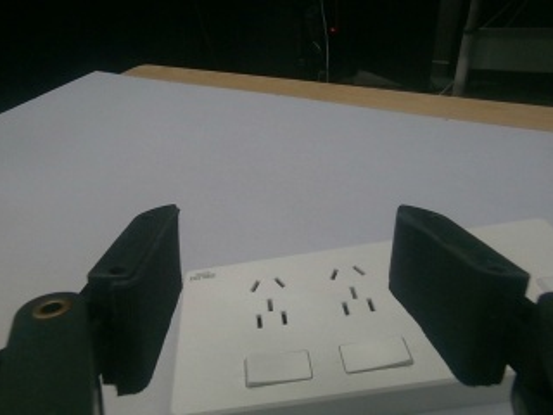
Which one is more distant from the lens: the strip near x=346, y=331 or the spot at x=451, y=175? the spot at x=451, y=175
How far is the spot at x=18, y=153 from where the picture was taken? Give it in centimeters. 43 cm
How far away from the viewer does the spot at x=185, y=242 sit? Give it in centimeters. 27 cm
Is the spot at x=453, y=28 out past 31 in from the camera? yes
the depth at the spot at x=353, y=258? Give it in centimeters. 22 cm
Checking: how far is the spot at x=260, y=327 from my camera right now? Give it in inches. 7 in
